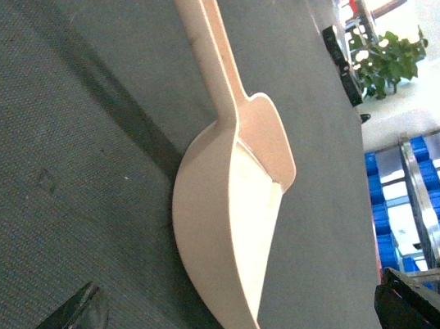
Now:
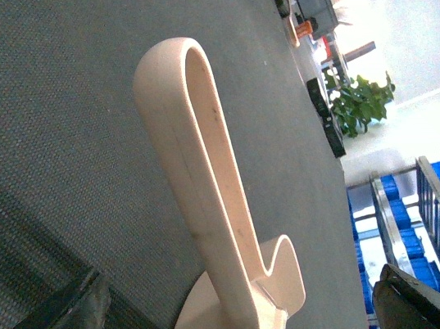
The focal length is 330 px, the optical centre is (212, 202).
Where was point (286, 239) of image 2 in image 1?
[271, 104]
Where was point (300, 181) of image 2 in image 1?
[306, 109]
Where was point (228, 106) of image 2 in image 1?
[233, 28]
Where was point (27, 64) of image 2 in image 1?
out of view
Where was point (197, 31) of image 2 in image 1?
out of view
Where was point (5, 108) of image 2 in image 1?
out of view
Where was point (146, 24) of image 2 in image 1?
out of view
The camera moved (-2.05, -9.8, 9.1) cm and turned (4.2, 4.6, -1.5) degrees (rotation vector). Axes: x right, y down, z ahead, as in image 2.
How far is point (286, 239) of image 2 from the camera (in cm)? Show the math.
Match in image 1: (271, 104)
Lens distortion: small
With the camera's turn undone = (271, 104) rotated by (-4.2, -4.6, 1.5) degrees = (245, 132)
Shift in y = 132 - 239 = -107 px
Pixels from centre = 132 - 202 = -70 px
Depth = (focal length * move down - pixels from centre * move ahead) / shift = (330 * (-9.8) - (-70) * 9.1) / (-107) = (-3234 - (-637)) / (-107) = -2597 / (-107) = 24.3 cm
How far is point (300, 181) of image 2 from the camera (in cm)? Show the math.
Match in image 1: (306, 109)
Lens distortion: small
With the camera's turn undone = (306, 109) rotated by (-4.2, -4.6, 1.5) degrees = (279, 138)
Shift in y = 138 - 181 = -43 px
Pixels from centre = 138 - 202 = -64 px
Depth = (focal length * move down - pixels from centre * move ahead) / shift = (330 * (-9.8) - (-64) * 9.1) / (-43) = (-3234 - (-582.4)) / (-43) = -2651.6 / (-43) = 61.7 cm
